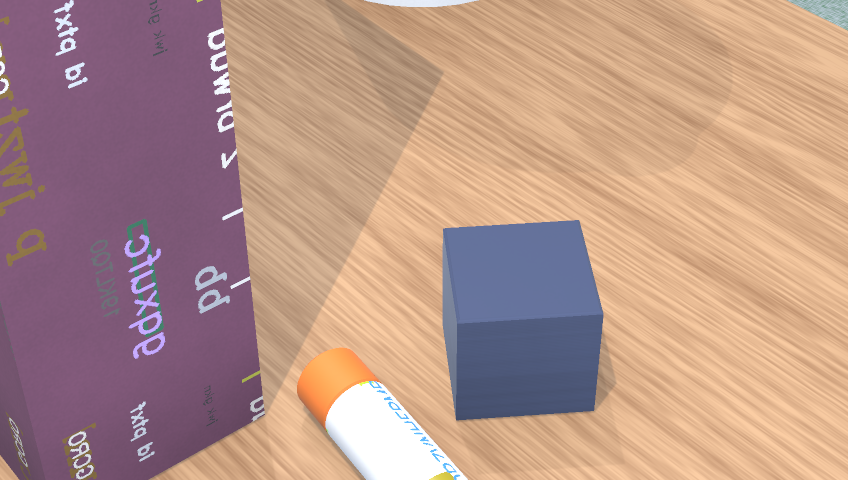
Tell me the distance from the camera to pixel 154,15. [centimetres] Round it. Number only. -> 28
the depth at the block at 520,319? [centimetres] Round it. Number only. -> 34
Depth comparison between pixel 233,324 and pixel 66,84: which is farther? -> pixel 233,324
